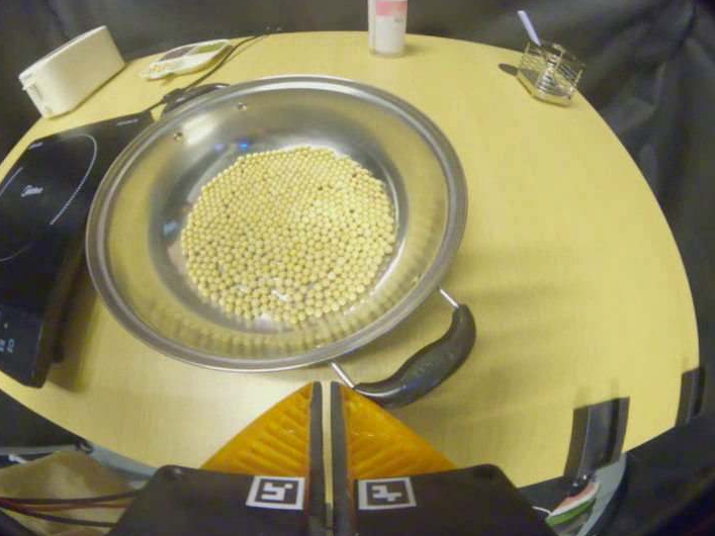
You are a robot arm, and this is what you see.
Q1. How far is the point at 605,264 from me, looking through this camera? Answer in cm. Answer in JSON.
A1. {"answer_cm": 26.5}

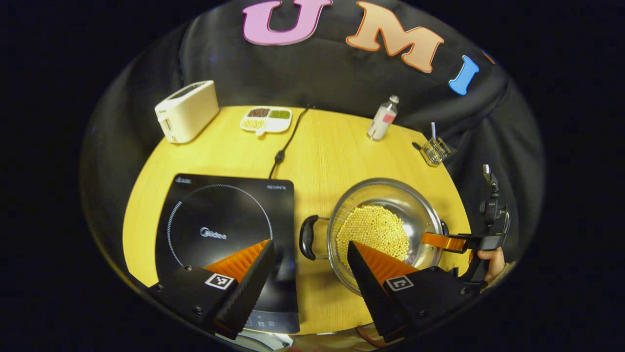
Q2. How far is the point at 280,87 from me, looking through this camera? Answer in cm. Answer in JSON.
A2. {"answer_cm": 48.1}

